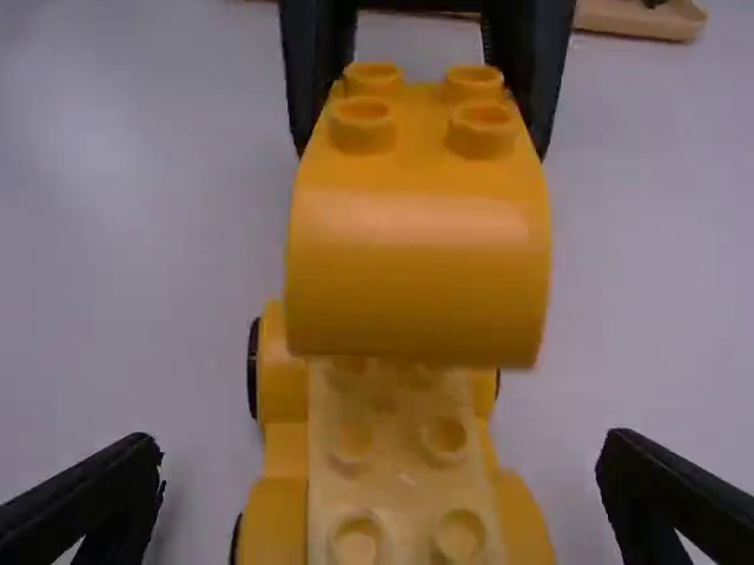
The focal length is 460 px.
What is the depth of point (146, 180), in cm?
18.9
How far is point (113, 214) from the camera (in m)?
0.174
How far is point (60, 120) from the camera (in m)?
0.211
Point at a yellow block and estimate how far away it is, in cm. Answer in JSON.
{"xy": [420, 236], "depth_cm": 5.5}
